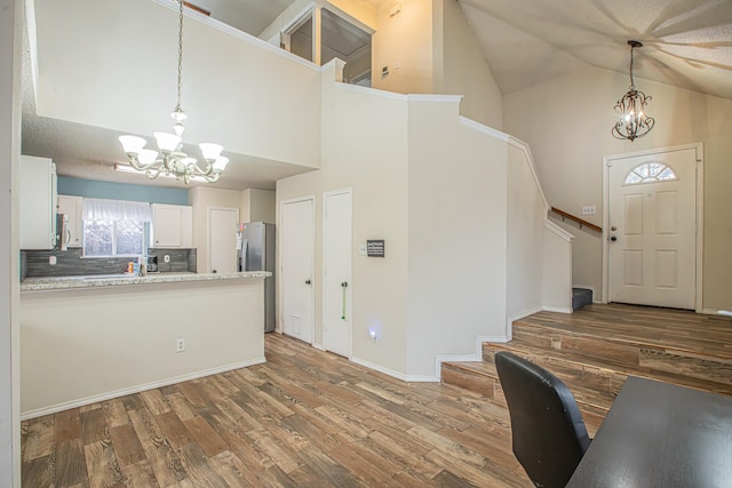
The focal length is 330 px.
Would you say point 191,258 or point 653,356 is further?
point 191,258

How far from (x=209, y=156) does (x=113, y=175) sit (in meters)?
3.27

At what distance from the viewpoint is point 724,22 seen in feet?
7.87

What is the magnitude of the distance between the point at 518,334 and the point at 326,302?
237cm

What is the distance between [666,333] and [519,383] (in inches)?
117

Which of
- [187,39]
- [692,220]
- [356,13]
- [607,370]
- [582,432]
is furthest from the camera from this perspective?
[356,13]

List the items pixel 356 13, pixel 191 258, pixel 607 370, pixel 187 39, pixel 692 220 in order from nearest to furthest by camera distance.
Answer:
1. pixel 607 370
2. pixel 187 39
3. pixel 692 220
4. pixel 356 13
5. pixel 191 258

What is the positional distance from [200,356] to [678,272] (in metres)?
5.96

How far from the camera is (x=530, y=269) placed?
13.5 ft

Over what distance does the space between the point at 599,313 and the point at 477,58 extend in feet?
13.5

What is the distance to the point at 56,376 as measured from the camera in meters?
2.88

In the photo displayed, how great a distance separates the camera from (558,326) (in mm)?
3520

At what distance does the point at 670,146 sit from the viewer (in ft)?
14.2

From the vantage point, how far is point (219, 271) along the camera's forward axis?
20.7 feet

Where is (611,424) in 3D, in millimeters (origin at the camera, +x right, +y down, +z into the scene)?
(914, 673, 1237)

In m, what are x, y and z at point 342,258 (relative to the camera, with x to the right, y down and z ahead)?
(-0.30, 0.19, 4.25)

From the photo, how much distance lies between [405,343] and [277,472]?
5.79 ft

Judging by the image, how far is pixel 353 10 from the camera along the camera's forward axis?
498 centimetres

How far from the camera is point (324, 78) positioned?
14.9ft

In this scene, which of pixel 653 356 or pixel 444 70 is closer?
pixel 653 356

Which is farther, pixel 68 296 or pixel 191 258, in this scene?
pixel 191 258

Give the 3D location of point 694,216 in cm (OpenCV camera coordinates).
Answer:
(414, -35, 418)

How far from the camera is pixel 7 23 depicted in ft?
3.25
